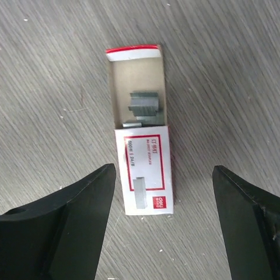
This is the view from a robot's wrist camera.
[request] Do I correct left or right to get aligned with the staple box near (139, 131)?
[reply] To grasp the staple box near (139, 131), the jaws have to slide left.
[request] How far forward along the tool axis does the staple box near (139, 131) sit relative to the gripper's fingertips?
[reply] The remaining forward travel before the fingers are even with the staple box near (139, 131) is 28 mm.
